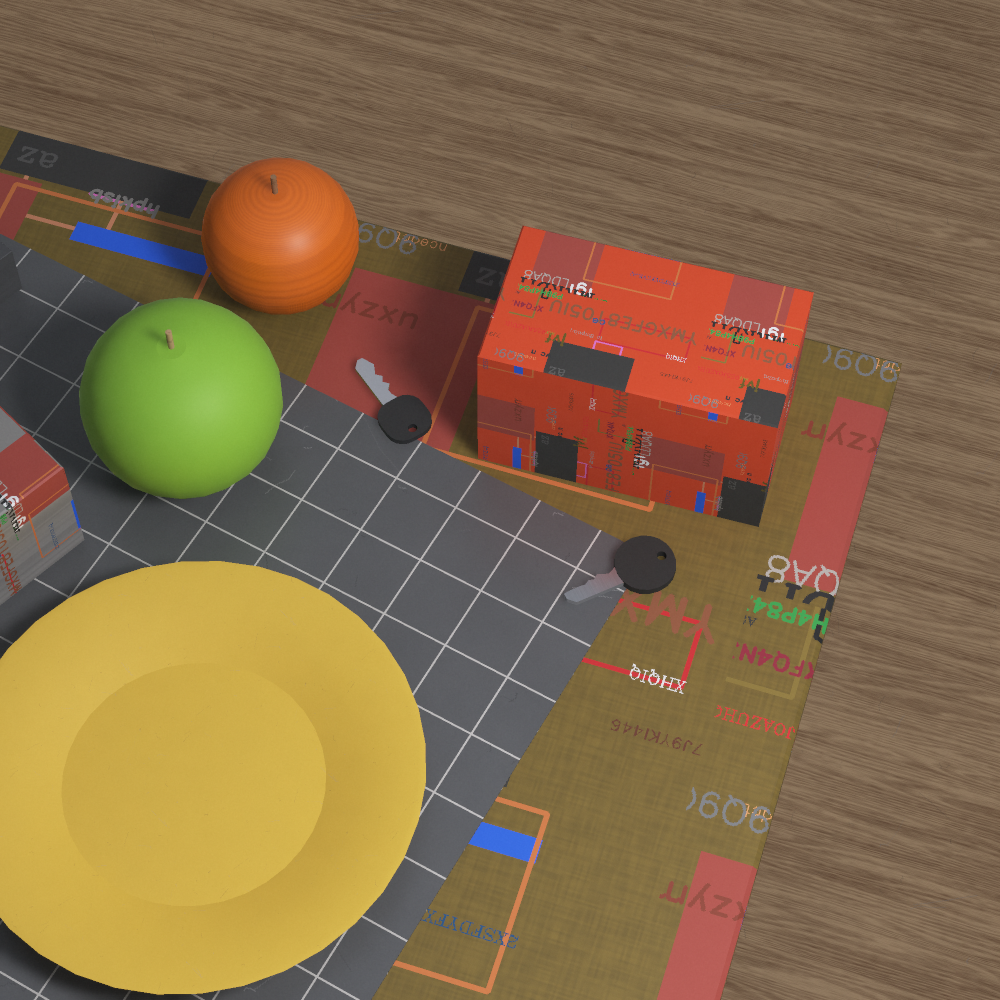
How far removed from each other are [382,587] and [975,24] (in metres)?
1.471

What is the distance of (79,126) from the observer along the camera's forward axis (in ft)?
7.309

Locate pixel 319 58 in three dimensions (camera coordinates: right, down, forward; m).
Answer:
(-0.167, -0.408, 2.269)

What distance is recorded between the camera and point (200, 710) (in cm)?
96.0

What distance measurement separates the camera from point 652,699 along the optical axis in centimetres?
96.9

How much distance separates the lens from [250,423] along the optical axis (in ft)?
3.179

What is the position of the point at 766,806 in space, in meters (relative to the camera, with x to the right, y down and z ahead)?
(0.103, 0.118, 0.946)

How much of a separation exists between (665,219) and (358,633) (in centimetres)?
126.7

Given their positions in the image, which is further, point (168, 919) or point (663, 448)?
point (663, 448)

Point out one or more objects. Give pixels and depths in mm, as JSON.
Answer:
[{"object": "box", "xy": [639, 374], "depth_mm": 953}]

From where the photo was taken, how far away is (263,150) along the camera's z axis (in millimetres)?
2215

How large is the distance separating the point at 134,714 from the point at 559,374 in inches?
8.36

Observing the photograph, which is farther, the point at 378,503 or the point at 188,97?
the point at 188,97

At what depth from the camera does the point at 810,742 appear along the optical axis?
1921mm

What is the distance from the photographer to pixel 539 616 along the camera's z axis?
3.236ft

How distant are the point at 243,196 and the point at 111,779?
24.9cm

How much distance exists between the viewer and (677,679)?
974 mm

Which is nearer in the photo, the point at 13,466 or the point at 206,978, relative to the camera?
the point at 206,978
